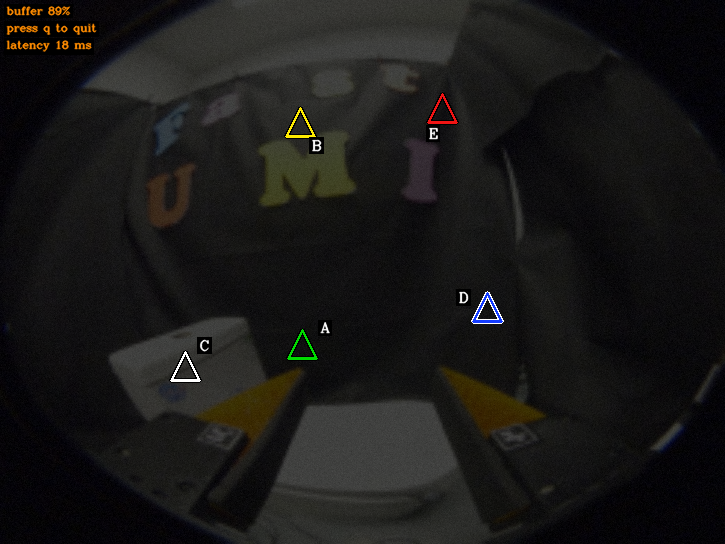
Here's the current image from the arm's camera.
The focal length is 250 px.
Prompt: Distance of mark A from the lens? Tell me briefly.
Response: Roughly 1091mm from the viewpoint.

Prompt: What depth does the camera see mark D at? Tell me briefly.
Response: Estimated at 990mm.

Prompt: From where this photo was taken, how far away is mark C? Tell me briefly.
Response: The camera is 322mm from mark C.

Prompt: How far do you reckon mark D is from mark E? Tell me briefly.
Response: It comes to 1119mm.

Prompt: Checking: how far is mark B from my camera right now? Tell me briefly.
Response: About 930mm.

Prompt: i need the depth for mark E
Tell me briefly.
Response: The camera is 928mm from mark E.

